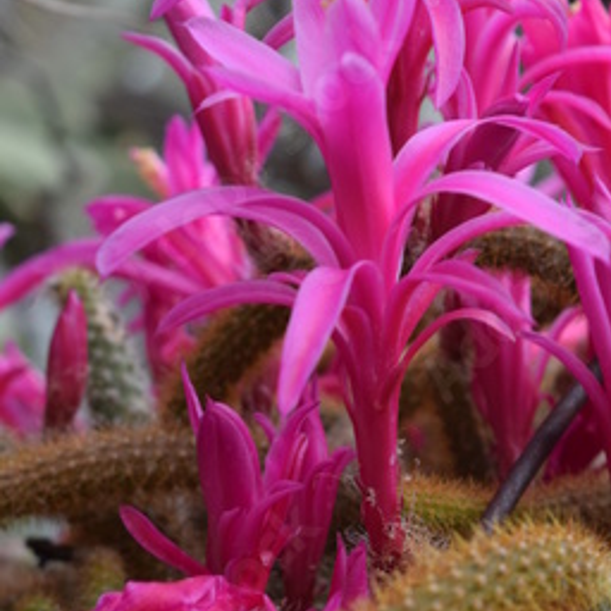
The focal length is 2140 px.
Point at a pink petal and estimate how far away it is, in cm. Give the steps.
Pixel: (526, 208)
Opposite edges: (435, 180), (609, 244)
Size in pixels = sqrt((609 - 435)^2 + (244 - 180)^2) = 185 px
Real size ≈ 2.5 cm
Depth = focal length * real size / size in pixels = 2140 * 2.5 / 185 = 28.9 cm
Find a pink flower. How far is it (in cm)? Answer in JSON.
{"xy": [361, 211], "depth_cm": 29.9}
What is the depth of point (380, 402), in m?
0.31
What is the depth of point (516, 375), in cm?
37.7
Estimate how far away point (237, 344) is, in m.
0.39
